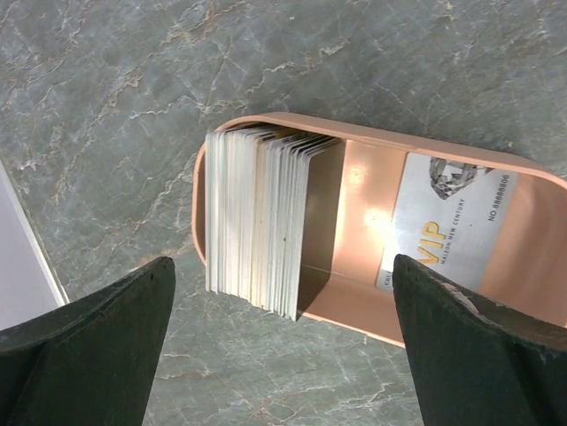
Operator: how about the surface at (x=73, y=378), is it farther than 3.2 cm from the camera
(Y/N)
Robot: Y
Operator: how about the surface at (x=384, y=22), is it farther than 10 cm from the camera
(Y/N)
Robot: Y
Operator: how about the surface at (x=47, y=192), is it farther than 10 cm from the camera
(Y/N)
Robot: Y
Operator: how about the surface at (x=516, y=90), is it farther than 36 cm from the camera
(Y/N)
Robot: N
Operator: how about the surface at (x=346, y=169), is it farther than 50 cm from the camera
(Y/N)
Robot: N
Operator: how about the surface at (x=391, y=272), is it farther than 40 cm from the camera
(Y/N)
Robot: N
